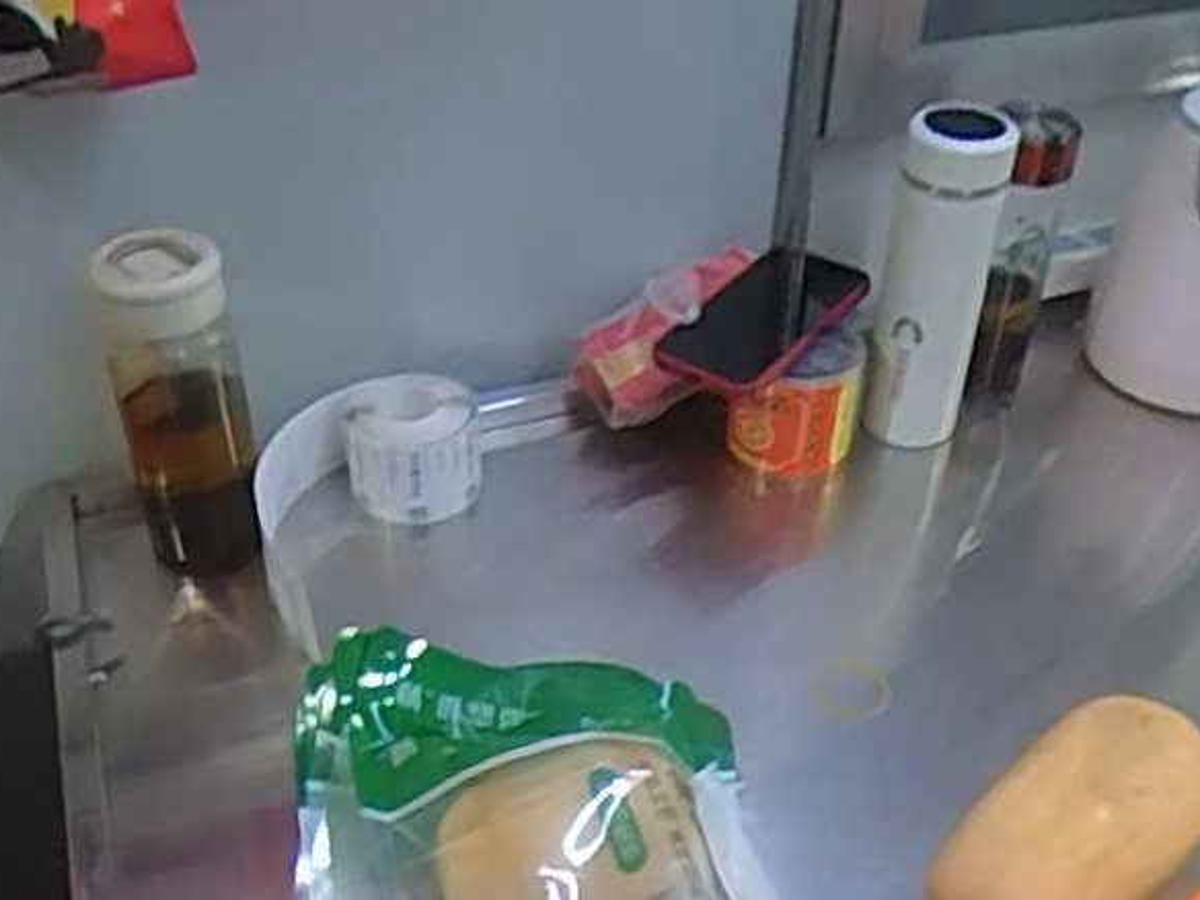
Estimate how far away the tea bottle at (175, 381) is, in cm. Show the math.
Opposite edges: (148, 229), (212, 576)
Real size ~ 21.1 cm
Size in pixels = sqrt((212 - 148)**2 + (576 - 229)**2) = 353 px
Focal length ~ 1340 px
Distance = focal length * real size / size in pixels = 1340 * 21.1 / 353 = 80.1 cm
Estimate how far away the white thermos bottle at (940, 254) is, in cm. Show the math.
Opposite edges: (970, 101), (900, 448)
Real size ~ 23.4 cm
Size in pixels = sqrt((970 - 900)**2 + (448 - 101)**2) = 354 px
Distance = focal length * real size / size in pixels = 1340 * 23.4 / 354 = 88.6 cm
